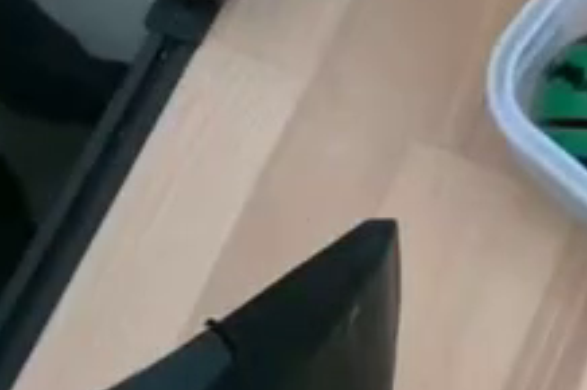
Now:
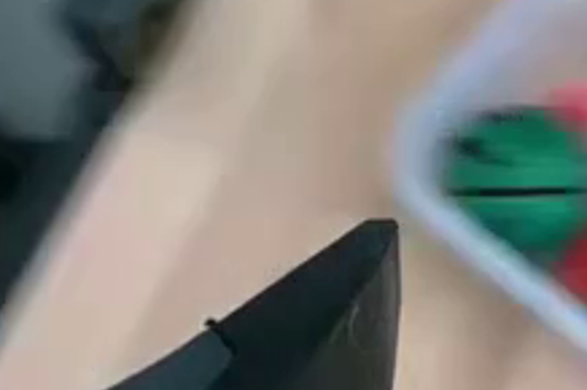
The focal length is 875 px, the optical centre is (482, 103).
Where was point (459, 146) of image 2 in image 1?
[551, 73]
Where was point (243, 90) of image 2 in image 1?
[323, 9]
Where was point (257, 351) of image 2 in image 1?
on the gripper
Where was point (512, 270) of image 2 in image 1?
out of view
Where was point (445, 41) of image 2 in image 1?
out of view
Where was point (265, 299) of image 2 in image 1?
on the gripper
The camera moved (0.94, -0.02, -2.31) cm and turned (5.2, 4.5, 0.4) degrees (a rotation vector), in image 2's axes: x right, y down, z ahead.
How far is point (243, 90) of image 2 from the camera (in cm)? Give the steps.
In image 1: (323, 9)
Lens distortion: small
Without the rotation = (323, 9) rotated by (-5.2, -4.5, -0.4) degrees = (252, 89)
Parallax in x = 252 - 243 = 9 px, too small to triangulate
Depth ~ 36.0 cm
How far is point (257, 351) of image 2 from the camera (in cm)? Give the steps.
In image 1: it moves with the camera, so can't triangulate
Depth ~ 6.9 cm
